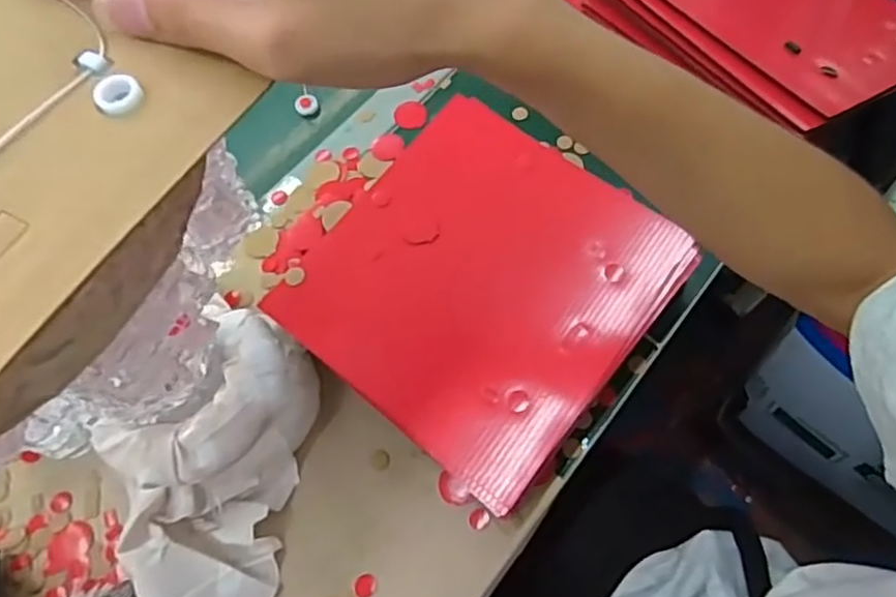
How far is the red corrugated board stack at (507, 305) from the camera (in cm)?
47.4
